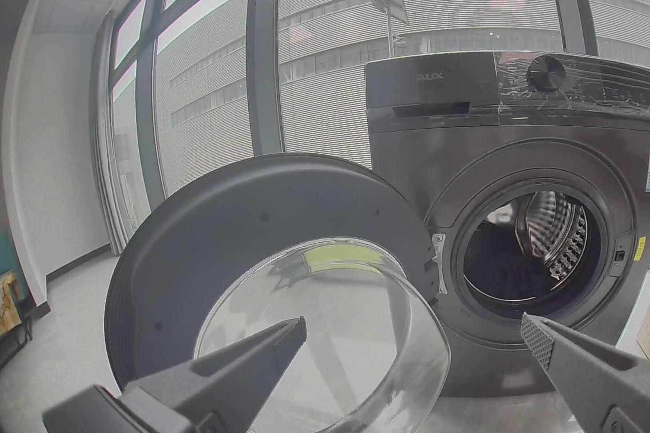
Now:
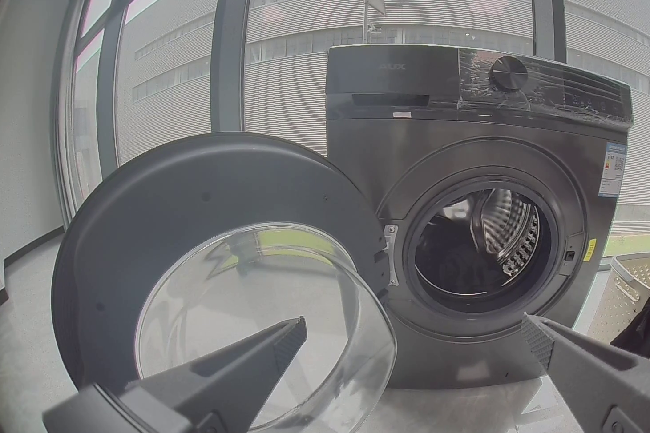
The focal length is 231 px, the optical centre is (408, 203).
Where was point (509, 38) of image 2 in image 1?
[534, 33]
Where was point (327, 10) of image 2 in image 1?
[353, 25]
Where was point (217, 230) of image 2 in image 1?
[276, 248]
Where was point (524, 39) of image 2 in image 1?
[549, 32]
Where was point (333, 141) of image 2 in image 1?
[377, 154]
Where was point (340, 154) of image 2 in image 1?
[385, 167]
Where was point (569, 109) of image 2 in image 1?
[610, 104]
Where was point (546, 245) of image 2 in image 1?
[595, 246]
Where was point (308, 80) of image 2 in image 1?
[340, 95]
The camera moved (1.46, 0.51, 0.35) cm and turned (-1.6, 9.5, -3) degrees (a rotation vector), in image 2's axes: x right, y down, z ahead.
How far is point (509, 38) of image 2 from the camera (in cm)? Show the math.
In image 1: (534, 33)
Lens distortion: too large to triangulate
Depth by eye ≈ 85.5 cm
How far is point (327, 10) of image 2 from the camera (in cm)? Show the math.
In image 1: (353, 25)
Lens distortion: too large to triangulate
Depth by eye ≈ 83.9 cm
